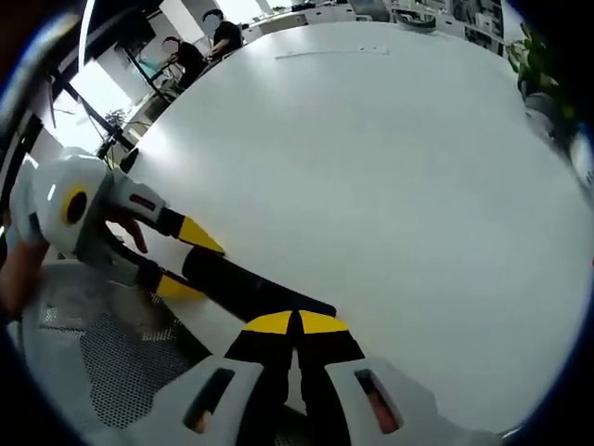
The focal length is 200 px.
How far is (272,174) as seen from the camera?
0.689 ft

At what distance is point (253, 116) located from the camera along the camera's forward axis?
0.916 ft

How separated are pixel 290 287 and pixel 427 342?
0.120 m

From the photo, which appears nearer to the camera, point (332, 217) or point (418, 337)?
point (418, 337)

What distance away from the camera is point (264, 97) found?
0.989 feet

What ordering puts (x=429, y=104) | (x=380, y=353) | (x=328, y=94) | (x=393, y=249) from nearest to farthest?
(x=380, y=353)
(x=393, y=249)
(x=429, y=104)
(x=328, y=94)

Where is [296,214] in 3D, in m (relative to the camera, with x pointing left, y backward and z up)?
(-0.001, -0.180, 0.008)

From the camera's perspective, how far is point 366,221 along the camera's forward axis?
0.513 feet

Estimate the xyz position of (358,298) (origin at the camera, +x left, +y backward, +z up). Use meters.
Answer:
(-0.047, -0.133, -0.057)

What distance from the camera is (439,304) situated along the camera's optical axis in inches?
4.30

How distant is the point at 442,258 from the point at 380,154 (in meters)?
0.116

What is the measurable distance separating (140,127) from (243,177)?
2.994 metres

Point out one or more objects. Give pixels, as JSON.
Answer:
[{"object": "remote", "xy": [255, 283]}]

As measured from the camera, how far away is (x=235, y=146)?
25.7cm

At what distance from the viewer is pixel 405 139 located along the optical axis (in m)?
0.176

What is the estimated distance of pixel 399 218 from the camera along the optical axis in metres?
0.147

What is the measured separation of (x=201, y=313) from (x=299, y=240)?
0.125 m

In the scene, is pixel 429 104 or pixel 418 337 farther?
pixel 429 104
